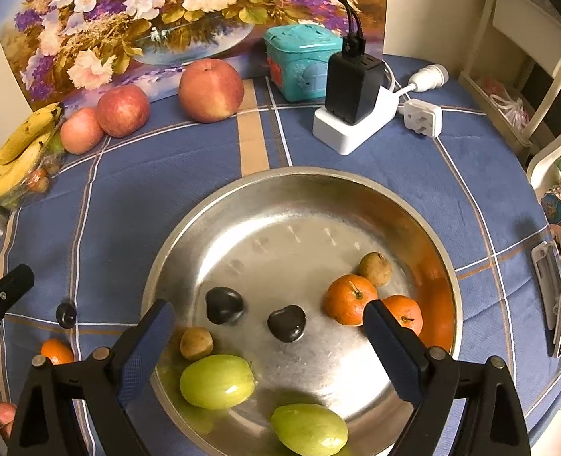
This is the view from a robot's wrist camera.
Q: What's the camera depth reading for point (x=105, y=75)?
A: about 0.233 metres
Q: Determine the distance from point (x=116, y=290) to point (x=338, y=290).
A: about 0.188 metres
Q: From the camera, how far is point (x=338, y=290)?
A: about 0.154 metres
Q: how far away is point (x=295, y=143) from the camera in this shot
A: about 0.241 metres
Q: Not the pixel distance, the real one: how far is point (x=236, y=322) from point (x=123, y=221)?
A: about 0.150 metres
